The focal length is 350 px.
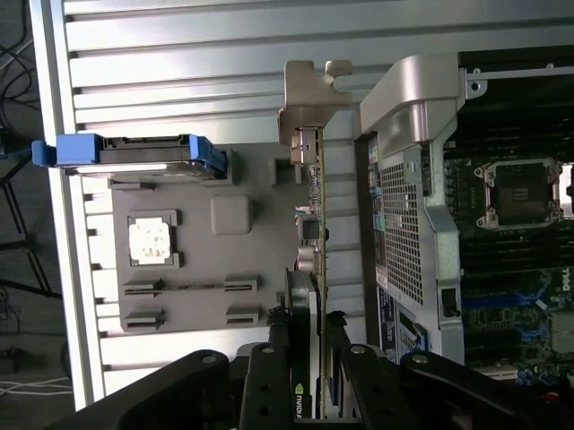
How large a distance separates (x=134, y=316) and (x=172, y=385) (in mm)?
329

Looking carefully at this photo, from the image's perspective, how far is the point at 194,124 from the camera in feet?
1.309

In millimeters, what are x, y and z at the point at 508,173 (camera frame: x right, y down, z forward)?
(244, -51, 384)

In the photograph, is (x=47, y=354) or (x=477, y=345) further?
(x=47, y=354)

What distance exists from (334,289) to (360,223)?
0.084 meters

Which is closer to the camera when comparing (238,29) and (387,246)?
(387,246)

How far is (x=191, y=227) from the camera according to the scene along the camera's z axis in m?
0.396

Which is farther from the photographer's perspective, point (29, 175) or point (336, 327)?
point (29, 175)

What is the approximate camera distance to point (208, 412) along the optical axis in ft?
0.330

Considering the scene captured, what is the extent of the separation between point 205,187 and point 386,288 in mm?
221

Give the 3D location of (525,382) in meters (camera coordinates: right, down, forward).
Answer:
(0.270, 0.185, 0.394)

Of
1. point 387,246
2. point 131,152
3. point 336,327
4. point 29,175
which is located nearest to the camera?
point 336,327

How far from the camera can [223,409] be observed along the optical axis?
0.335 feet

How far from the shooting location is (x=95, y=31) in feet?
1.288

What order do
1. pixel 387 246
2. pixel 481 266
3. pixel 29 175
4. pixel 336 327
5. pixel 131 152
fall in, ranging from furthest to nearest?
pixel 29 175
pixel 481 266
pixel 387 246
pixel 131 152
pixel 336 327

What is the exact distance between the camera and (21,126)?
125.3 cm

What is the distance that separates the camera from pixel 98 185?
0.399m

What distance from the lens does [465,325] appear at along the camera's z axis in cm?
39.4

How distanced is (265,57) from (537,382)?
48.0cm

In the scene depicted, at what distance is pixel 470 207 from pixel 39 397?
1.569 meters

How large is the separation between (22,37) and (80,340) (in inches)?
53.08

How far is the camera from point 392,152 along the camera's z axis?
30.8 cm

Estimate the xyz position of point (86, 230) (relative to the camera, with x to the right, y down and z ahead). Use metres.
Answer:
(-0.229, 0.013, 0.402)
